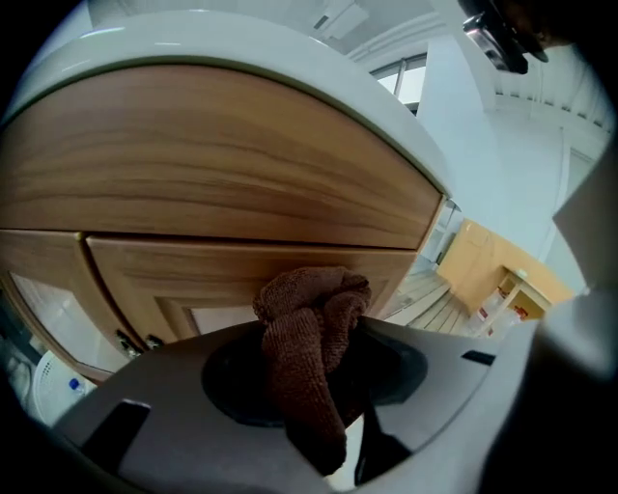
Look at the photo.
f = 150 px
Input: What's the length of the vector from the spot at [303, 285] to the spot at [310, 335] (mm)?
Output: Around 27 mm.
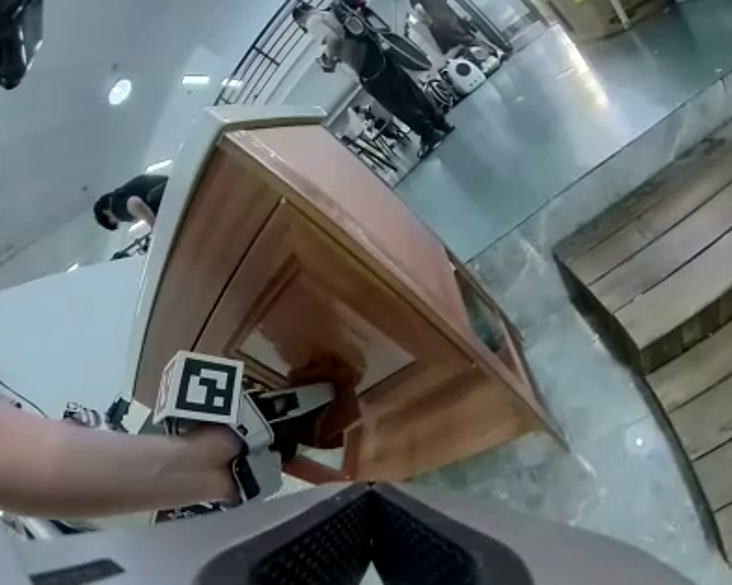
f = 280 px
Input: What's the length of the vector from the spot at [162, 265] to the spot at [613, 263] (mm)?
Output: Around 686 mm.
